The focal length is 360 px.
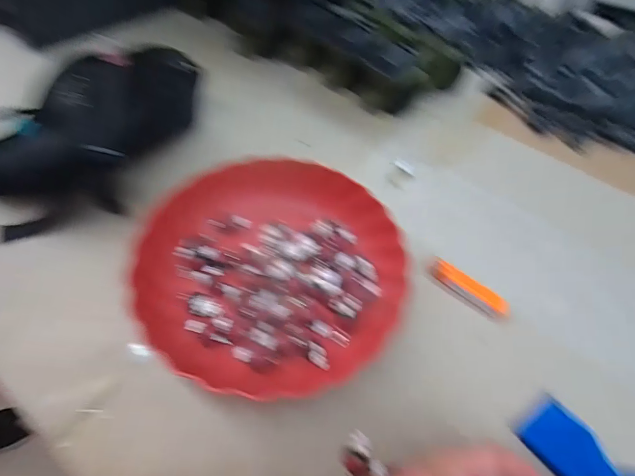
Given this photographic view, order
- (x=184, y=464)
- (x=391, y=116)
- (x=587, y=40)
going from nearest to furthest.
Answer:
(x=184, y=464) → (x=391, y=116) → (x=587, y=40)

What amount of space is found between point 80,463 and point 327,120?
46.9 cm

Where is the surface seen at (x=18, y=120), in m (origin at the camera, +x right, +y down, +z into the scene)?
(-0.309, -0.121, 0.369)

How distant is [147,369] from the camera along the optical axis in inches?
11.95

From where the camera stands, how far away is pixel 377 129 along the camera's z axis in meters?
0.528

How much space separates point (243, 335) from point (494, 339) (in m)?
0.237

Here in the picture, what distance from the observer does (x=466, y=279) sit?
14.61 inches

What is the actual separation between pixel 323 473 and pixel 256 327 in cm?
12.4

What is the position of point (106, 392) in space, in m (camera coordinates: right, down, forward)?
(-0.174, 0.127, 0.296)

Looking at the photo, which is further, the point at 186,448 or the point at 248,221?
the point at 248,221

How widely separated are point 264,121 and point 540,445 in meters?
0.475

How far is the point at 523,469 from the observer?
23.4cm

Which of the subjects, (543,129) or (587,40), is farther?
(587,40)

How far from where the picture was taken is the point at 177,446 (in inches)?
10.93

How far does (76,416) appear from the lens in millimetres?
282

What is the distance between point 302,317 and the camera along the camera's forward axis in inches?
12.86

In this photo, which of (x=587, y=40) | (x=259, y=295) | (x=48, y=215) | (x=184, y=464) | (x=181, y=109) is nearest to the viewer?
(x=184, y=464)

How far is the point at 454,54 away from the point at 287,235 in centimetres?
38.9

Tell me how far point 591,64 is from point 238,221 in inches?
25.97

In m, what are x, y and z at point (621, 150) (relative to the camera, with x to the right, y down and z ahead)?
(0.458, -0.132, 0.539)

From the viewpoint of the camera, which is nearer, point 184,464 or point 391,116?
point 184,464

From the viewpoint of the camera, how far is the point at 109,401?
11.48 inches

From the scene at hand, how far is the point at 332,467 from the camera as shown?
273 millimetres
